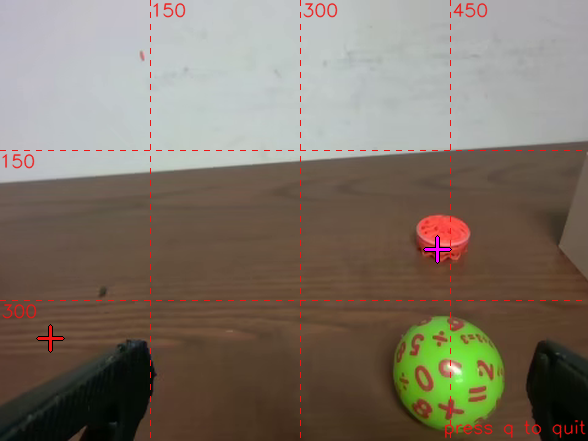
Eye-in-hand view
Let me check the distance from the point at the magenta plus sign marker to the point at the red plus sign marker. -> 34.5 centimetres
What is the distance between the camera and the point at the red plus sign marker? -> 34.9 centimetres
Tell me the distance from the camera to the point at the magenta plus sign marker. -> 36.7 centimetres
